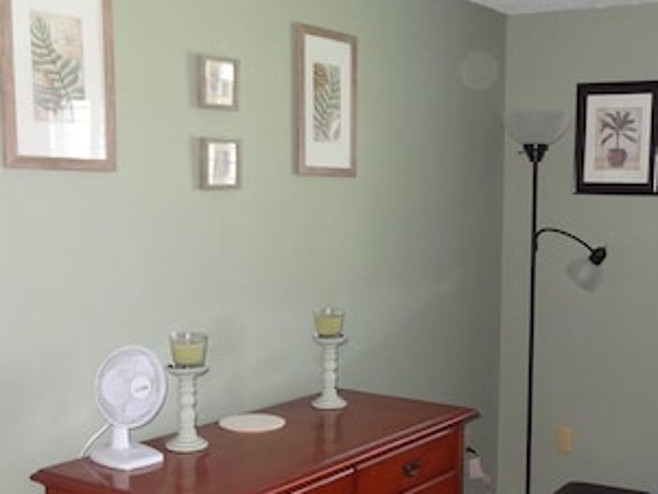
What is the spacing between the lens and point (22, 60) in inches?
96.6

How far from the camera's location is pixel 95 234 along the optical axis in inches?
104

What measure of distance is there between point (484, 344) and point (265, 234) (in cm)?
158

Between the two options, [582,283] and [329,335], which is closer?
[329,335]

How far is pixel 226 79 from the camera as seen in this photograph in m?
2.99

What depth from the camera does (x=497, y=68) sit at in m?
4.39

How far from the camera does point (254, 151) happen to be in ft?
10.3

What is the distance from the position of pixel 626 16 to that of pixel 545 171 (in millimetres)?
742

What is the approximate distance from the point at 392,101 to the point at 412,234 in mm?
531

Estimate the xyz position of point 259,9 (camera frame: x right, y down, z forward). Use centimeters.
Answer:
(-21, -73, 312)

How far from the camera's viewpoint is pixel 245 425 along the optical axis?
2.84 metres

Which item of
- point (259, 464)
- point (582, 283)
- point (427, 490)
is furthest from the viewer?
point (582, 283)

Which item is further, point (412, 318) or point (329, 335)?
point (412, 318)

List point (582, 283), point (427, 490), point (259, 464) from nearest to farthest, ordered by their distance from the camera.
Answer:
1. point (259, 464)
2. point (427, 490)
3. point (582, 283)

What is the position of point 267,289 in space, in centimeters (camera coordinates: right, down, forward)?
(-19, 14, 320)

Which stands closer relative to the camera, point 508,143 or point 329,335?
point 329,335

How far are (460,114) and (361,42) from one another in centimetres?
75

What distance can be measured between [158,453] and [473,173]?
87.7 inches

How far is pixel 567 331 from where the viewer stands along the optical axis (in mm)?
4317

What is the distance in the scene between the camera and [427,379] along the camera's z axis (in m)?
4.00

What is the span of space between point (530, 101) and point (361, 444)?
2296mm

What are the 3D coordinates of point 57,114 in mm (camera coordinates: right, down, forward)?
(-660, -320, 2535)

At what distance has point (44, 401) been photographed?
8.29ft
